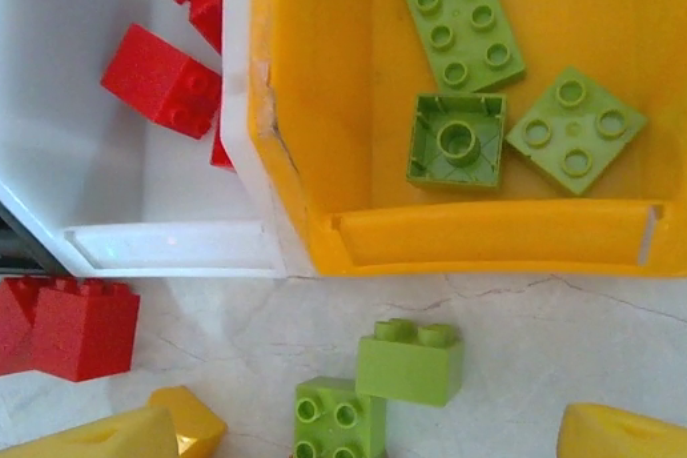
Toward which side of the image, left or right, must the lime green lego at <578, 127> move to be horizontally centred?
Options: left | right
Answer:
left
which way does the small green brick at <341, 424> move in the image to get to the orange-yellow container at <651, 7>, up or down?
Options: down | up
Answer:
up
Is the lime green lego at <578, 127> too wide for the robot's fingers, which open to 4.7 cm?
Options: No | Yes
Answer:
No
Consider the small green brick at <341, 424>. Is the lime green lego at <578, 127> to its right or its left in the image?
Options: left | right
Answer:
right
